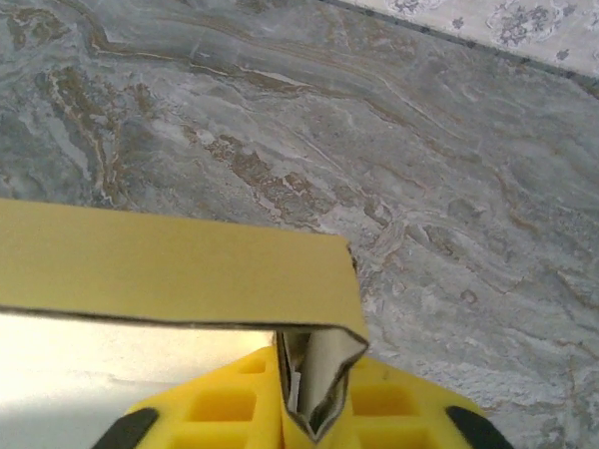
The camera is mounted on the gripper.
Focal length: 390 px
- camera to the surface at (508, 356) distance pls
A rough figure will do.
- About 320 mm.
- Which is nearer to us in this shot, the surface at (508, 149) or the surface at (558, 424)?
- The surface at (558, 424).
- What is the distance between the camera and the surface at (464, 112)? A rough figure will do.
- About 386 mm.
- How far is it from the surface at (508, 149) over to the surface at (508, 356)? A rough figure will do.
- About 195 mm.
- Report the depth difference of the surface at (312, 105) with respect to the surface at (356, 395). A rough figure will do.
- About 296 mm.
- The surface at (299, 116) — depth? A rough figure will do.
- About 363 mm.
